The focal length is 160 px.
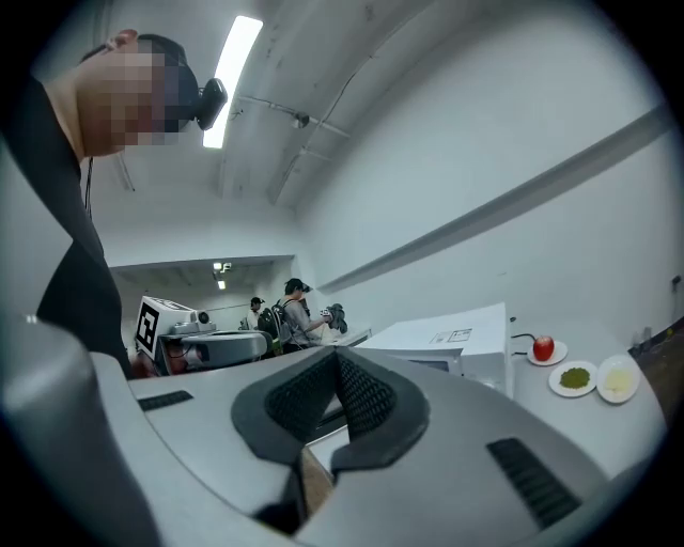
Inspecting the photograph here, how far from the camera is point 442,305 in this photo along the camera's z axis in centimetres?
129.8

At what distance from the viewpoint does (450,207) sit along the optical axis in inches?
41.29

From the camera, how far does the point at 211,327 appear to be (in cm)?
19.2

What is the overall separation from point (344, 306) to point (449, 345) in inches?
84.47

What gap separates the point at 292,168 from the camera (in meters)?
2.10

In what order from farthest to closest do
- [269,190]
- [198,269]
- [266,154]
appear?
[198,269]
[269,190]
[266,154]

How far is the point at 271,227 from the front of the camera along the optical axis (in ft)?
8.74

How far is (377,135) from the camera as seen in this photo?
1410 millimetres

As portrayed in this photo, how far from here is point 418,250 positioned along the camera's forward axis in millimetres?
1447

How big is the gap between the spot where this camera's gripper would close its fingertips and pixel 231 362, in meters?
0.12

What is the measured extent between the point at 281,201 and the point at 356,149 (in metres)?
1.72

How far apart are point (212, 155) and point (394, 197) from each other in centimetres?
253.8

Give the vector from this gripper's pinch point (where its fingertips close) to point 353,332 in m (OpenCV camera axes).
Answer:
(0.183, 0.753, 1.879)

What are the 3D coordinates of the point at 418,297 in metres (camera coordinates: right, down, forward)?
(0.780, 0.271, 1.487)

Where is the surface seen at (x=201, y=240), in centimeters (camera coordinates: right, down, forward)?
(-200.1, -42.5, 189.7)

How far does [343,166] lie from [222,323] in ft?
17.66

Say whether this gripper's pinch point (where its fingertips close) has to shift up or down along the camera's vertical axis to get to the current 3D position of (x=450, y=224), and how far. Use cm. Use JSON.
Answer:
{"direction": "up", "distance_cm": 41.9}

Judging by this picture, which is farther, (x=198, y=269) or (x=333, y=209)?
(x=198, y=269)

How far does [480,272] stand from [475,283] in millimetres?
96

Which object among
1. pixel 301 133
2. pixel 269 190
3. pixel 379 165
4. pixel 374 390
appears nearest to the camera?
pixel 374 390

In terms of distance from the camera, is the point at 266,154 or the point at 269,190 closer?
the point at 266,154

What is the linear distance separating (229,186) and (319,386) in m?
3.07

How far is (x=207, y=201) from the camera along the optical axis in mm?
2064

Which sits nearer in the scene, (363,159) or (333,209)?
(363,159)

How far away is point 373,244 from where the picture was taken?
1696mm

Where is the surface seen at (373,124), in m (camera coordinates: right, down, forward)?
(0.380, -1.631, 1.416)

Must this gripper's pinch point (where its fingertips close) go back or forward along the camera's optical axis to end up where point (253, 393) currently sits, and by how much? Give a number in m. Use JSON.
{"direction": "back", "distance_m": 0.058}
